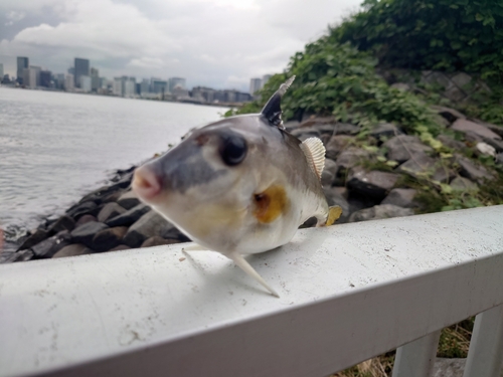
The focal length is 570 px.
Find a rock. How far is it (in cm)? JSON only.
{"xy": [380, 212], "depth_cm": 314.2}
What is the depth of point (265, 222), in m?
0.946
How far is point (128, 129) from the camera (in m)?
2.327
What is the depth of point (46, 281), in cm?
91.2
